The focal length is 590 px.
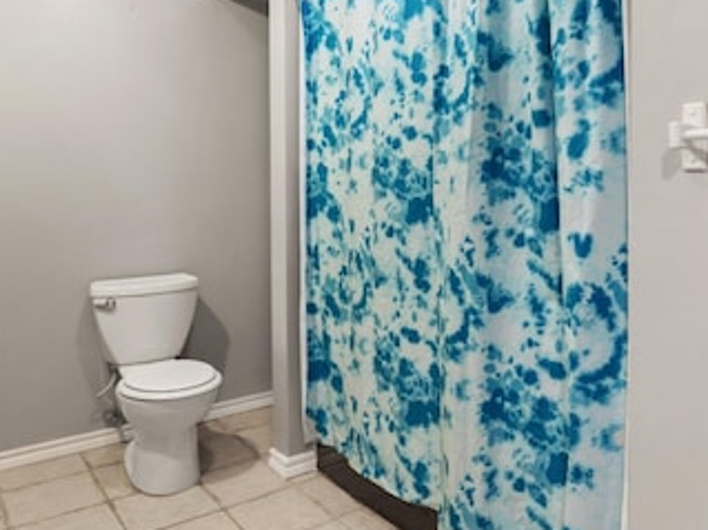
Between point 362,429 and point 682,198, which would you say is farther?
point 362,429

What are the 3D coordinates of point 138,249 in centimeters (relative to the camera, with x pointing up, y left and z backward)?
(9, 95, -285)

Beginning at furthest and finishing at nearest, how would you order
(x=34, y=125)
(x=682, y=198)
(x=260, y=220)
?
(x=260, y=220)
(x=34, y=125)
(x=682, y=198)

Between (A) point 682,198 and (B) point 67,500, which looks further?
(B) point 67,500

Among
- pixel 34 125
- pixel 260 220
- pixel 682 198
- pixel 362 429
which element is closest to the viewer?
pixel 682 198

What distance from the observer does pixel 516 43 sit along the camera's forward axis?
1.42 meters

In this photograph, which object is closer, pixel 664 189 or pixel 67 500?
pixel 664 189

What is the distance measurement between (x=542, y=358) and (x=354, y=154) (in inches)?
38.7

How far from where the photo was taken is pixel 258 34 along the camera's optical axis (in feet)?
9.88

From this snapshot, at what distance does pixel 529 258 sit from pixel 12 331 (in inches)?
86.5

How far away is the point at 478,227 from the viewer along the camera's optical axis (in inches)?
60.8

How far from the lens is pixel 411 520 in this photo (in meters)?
2.10

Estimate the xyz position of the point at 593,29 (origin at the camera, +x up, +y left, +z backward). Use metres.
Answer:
(0.52, -0.53, -1.20)

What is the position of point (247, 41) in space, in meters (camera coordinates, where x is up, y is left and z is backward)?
(1.15, 0.53, -2.98)

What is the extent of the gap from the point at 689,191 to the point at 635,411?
458 mm

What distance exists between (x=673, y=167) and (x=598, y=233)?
25 cm

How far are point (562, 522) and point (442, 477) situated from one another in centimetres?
44

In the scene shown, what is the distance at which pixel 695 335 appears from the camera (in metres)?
1.05

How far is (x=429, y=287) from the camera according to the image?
5.95ft

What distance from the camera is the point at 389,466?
2043 mm

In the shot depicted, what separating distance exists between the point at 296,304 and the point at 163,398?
58 cm

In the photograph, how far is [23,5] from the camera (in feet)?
8.21

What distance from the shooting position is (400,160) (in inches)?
72.4
